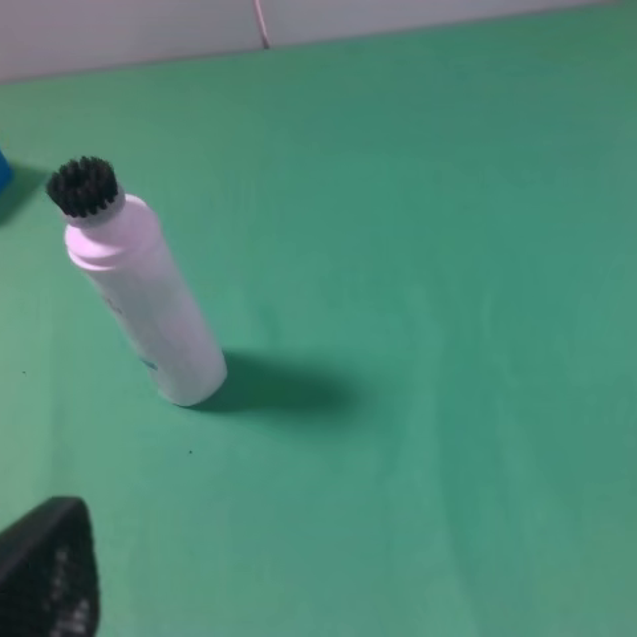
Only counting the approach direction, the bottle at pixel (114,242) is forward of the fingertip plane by 23 centimetres.
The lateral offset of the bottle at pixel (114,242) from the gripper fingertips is 11 centimetres to the left.
